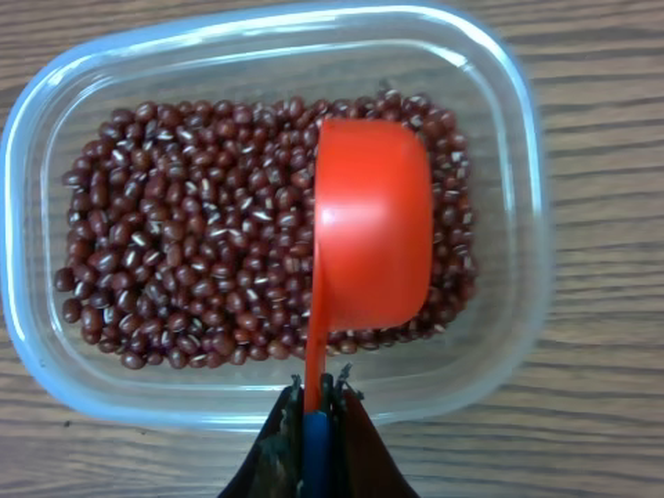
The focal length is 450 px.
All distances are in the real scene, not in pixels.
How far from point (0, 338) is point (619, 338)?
27.9 cm

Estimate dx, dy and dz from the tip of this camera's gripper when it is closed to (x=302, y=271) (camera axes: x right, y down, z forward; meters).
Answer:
(-0.010, -0.027, 0.055)

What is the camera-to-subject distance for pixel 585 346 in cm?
18.3

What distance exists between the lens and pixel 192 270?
14.7 cm

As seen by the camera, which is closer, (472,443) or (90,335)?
(90,335)

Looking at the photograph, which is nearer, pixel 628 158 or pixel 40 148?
pixel 40 148

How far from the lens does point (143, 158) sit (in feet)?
0.494

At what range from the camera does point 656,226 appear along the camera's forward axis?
181 mm

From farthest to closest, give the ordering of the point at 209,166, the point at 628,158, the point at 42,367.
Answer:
1. the point at 628,158
2. the point at 209,166
3. the point at 42,367

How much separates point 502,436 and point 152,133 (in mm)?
180

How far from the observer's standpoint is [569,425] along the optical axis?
183 mm

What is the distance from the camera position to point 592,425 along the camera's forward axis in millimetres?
182

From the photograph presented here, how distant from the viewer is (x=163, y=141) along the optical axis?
15.3 centimetres

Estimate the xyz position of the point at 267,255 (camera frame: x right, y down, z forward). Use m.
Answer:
(-0.022, 0.002, 0.151)

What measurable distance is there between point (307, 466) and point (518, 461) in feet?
0.495

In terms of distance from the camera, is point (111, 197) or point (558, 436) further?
point (558, 436)

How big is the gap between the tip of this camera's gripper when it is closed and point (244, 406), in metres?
0.116

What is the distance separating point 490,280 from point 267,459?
14.7 centimetres

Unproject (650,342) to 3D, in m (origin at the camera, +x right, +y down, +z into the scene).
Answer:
(0.129, 0.038, 0.180)

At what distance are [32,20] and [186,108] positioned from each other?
132 millimetres

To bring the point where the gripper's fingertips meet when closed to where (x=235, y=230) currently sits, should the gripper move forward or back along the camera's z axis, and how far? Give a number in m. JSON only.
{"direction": "forward", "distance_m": 0.055}

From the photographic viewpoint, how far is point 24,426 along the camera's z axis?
0.696 feet

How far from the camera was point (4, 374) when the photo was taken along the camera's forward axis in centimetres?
21.4

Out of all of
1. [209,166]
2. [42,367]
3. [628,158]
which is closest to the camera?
[42,367]

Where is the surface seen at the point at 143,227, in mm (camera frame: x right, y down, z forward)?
(-63, -7, 148)

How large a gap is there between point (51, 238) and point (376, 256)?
0.114m

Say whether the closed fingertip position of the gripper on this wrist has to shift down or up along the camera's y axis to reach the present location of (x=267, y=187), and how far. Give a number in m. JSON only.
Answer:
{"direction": "up", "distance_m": 0.055}
